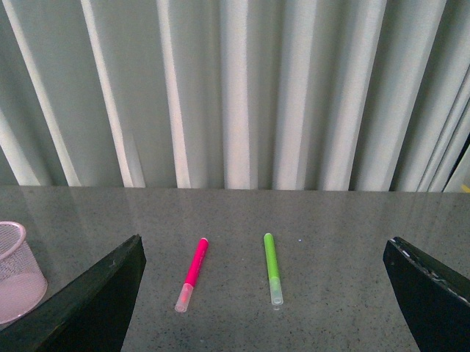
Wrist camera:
In which direction and by how much should the end effector translate sideways to align with the pink pen at pixel 193,273? Answer in a sentence.
Answer: Compared with the fingertips, the pink pen at pixel 193,273 sits off to the side by 7.0 cm left.
